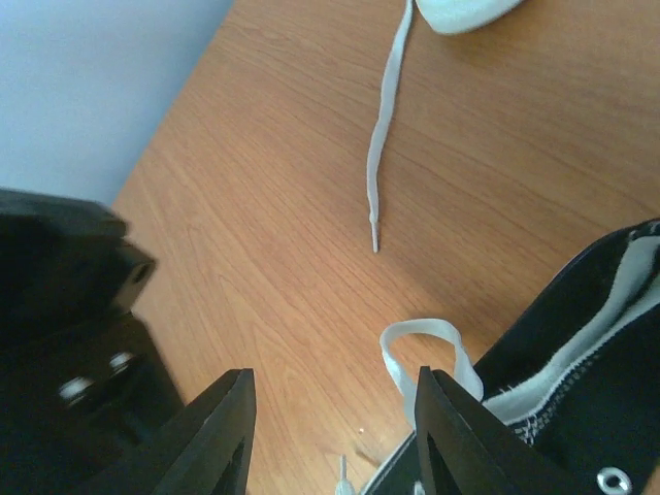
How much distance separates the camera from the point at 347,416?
0.775 ft

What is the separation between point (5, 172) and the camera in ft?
1.644

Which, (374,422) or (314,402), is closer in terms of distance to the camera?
(374,422)

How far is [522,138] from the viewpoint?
21.6cm

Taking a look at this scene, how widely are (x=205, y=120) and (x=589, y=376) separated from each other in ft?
1.390

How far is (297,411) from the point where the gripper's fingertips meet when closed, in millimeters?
180

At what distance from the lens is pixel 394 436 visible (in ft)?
0.706

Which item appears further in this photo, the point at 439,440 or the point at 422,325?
the point at 422,325

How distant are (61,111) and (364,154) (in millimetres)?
429

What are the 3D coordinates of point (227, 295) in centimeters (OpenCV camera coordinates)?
(-8.6, 4.0, 33.6)

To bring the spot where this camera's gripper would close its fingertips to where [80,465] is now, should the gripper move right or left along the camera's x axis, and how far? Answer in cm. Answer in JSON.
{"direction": "left", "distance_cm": 5.2}

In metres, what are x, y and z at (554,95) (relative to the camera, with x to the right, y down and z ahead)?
(0.118, -0.080, 0.211)

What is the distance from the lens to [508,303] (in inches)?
7.78

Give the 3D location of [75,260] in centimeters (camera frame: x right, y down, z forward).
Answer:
(-6.7, 0.4, 10.6)

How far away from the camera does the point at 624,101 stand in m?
0.189

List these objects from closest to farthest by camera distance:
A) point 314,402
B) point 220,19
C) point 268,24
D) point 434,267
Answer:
point 434,267
point 314,402
point 268,24
point 220,19

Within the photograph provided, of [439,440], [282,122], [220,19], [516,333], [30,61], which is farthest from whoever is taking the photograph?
[220,19]

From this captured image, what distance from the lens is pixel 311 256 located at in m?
0.288

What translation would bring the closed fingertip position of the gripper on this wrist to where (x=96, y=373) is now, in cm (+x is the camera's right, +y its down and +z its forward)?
(-5.9, -0.2, 0.3)

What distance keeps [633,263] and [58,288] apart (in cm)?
16.7

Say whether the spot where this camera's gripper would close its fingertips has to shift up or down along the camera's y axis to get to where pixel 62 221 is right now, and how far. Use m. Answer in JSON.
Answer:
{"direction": "up", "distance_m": 0.040}

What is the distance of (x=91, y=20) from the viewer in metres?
0.463

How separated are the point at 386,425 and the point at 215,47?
458mm

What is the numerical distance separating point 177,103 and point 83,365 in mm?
473

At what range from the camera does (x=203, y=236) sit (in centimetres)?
38.2

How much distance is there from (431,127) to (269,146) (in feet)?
0.510

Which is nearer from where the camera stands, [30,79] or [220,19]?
[30,79]
